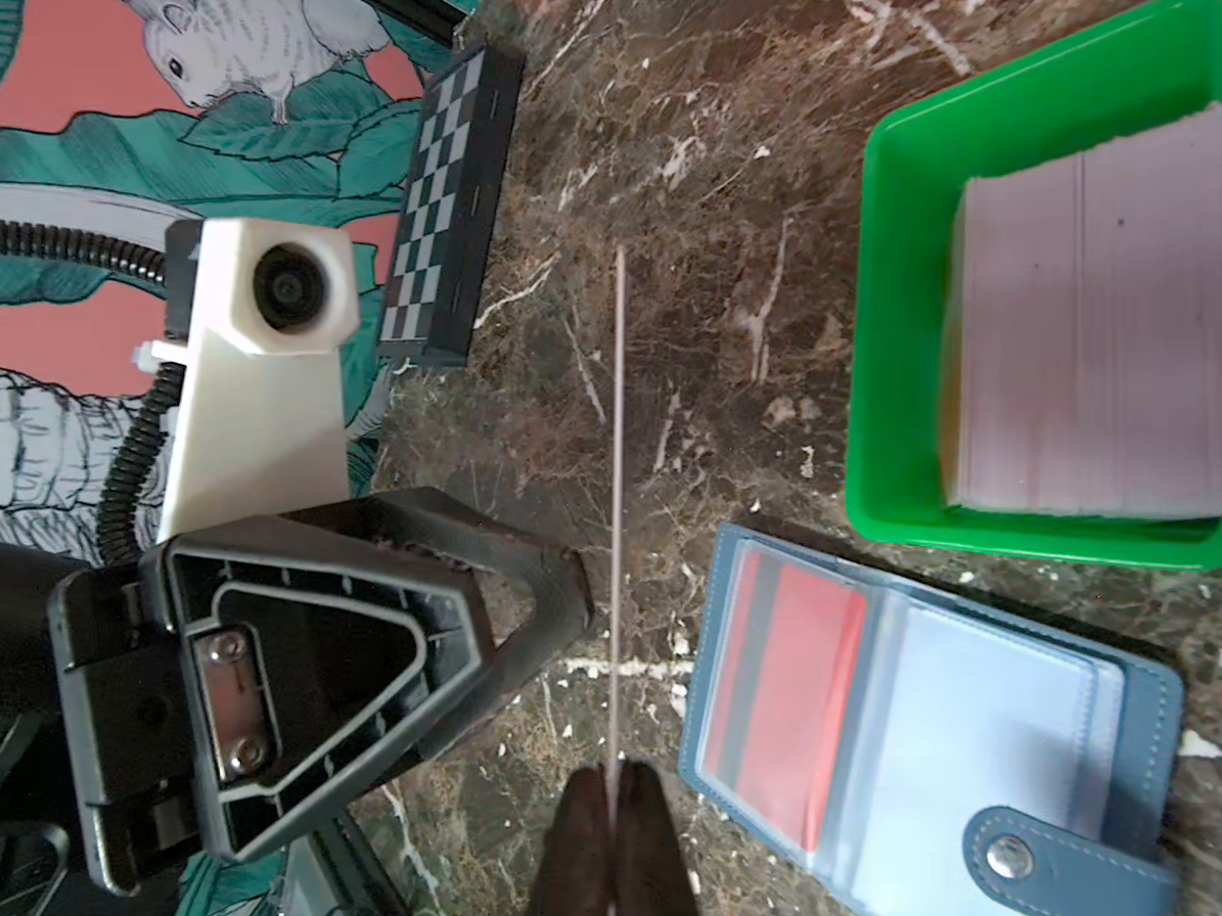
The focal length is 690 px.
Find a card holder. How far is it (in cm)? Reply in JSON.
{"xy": [1002, 729], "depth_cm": 20.2}
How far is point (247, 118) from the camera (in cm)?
66.1
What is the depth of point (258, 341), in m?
0.157
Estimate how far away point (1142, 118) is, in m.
0.187
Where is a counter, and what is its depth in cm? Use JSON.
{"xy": [692, 90], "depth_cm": 38.9}
